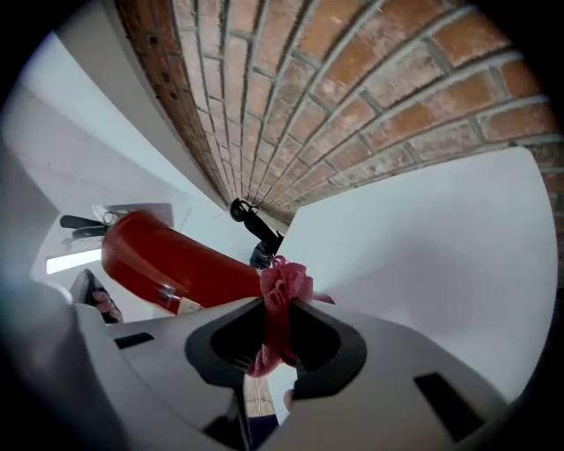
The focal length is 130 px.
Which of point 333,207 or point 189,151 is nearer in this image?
point 333,207

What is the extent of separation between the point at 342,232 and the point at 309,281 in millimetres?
250

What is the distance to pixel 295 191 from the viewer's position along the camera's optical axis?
578 mm

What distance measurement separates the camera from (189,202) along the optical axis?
2.328 meters

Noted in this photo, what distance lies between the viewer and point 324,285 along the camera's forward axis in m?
0.286

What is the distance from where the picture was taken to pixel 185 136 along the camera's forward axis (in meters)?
0.476

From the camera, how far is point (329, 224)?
39.1 centimetres

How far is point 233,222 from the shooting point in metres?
2.502

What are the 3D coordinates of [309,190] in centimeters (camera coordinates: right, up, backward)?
(12.5, 16.6, -50.9)

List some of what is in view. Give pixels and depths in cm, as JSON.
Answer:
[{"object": "extinguisher", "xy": [168, 260], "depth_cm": 14.0}, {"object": "cloth", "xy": [283, 292], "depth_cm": 10.1}]

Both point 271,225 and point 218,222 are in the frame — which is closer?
point 271,225

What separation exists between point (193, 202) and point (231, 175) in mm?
2107

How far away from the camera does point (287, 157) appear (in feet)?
1.226

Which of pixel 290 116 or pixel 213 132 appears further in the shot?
pixel 213 132

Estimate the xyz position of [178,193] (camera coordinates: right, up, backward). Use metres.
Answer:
(-2.003, 0.788, -2.267)

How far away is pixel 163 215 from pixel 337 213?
1.368 feet

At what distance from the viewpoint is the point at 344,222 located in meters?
0.330

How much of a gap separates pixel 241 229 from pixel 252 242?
0.339 metres
